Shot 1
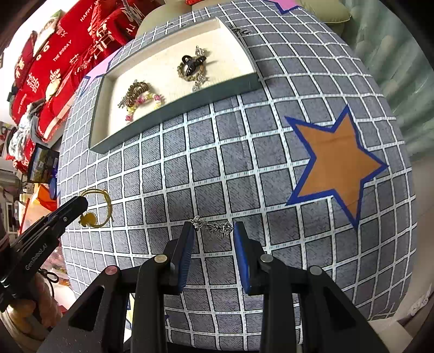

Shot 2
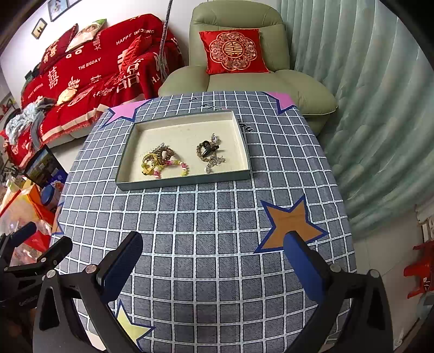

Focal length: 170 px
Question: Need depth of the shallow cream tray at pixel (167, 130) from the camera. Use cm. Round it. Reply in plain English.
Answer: The shallow cream tray at pixel (167, 130) sits about 44cm away.

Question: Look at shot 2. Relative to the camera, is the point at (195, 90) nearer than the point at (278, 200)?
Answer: no

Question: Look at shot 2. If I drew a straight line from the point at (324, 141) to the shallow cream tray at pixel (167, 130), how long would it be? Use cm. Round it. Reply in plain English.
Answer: 93cm

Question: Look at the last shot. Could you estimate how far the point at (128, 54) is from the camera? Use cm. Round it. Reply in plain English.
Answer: Roughly 77cm.

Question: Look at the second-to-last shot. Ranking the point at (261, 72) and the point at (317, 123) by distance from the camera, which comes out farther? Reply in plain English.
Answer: The point at (261, 72) is the more distant one.

